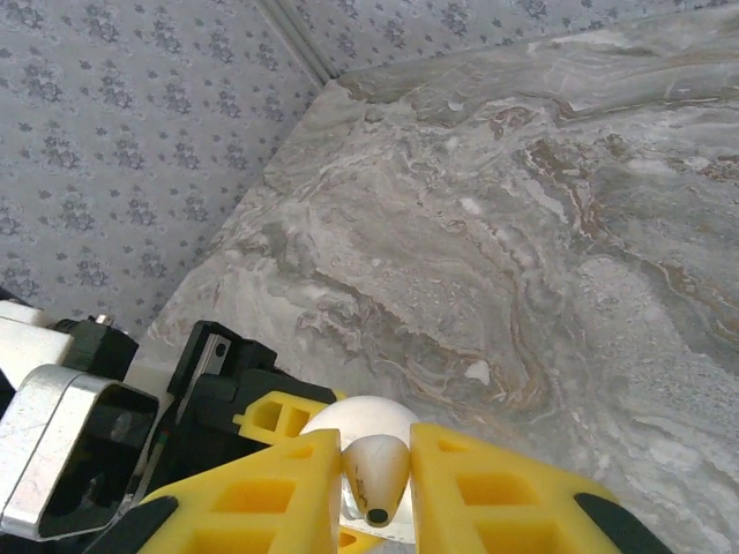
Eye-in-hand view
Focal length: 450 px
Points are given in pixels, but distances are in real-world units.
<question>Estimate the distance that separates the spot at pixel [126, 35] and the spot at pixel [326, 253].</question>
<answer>About 44.5 cm.</answer>
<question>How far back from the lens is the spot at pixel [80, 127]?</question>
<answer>Maybe 62.2 cm.</answer>
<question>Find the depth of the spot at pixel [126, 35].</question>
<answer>63.9 cm or so.</answer>
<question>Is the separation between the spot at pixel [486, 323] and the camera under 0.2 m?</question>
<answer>No</answer>
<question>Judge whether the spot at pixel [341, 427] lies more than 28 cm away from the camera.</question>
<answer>No</answer>
